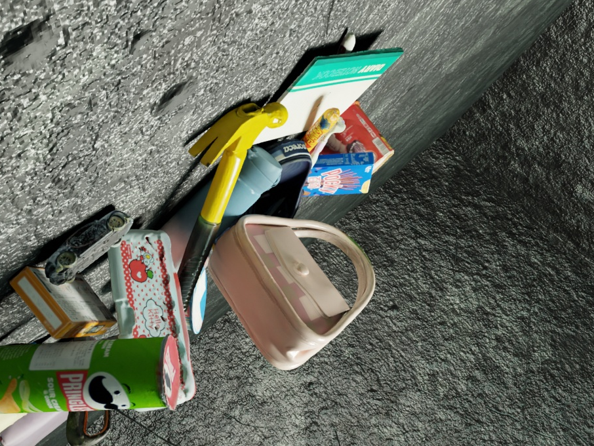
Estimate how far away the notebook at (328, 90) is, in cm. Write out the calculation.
Edges: (254, 143), (402, 49)
Physical size across the view ≈ 22.3 cm
Size in pixels = √((402 - 254)² + (143 - 49)²) = 175 px
Focal length ≈ 600 px
Distance from the camera = focal length × physical size / size in pixels = 600 × 22.3 / 175 = 76.5 cm
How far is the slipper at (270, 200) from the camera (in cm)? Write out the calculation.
Edges: (301, 140), (220, 232)
Physical size across the view ≈ 18.3 cm
Size in pixels = √((301 - 220)² + (232 - 140)²) = 123 px
Distance from the camera = focal length × physical size / size in pixels = 600 × 18.3 / 123 = 89.3 cm
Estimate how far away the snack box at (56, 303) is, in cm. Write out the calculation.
Edges: (29, 266), (86, 337)
Physical size across the view ≈ 9.8 cm
Size in pixels = √((86 - 29)² + (337 - 266)²) = 91 px
Distance from the camera = focal length × physical size / size in pixels = 600 × 9.8 / 91 = 64.6 cm
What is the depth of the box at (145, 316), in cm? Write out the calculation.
Edges: (148, 229), (177, 404)
Physical size across the view ≈ 20.1 cm
Size in pixels = √((177 - 148)² + (404 - 229)²) = 177 px
Distance from the camera = focal length × physical size / size in pixels = 600 × 20.1 / 177 = 68.1 cm
